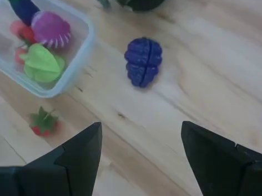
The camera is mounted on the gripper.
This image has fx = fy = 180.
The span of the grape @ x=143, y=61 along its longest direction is 0.063 m.
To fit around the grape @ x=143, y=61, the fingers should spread 0.043 m.
